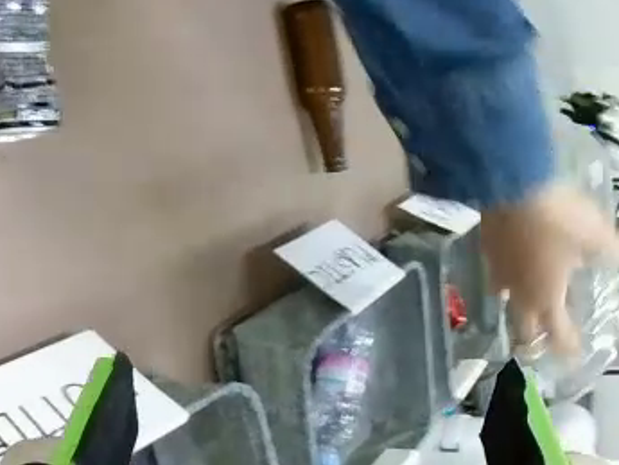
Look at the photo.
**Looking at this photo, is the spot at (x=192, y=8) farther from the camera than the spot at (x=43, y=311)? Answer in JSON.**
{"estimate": true}

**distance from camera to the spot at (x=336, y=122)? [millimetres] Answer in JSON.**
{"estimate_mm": 750}

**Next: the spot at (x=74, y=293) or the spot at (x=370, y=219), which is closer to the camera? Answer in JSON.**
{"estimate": "spot at (x=74, y=293)"}

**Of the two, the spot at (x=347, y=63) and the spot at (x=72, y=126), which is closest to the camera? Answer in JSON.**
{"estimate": "spot at (x=72, y=126)"}

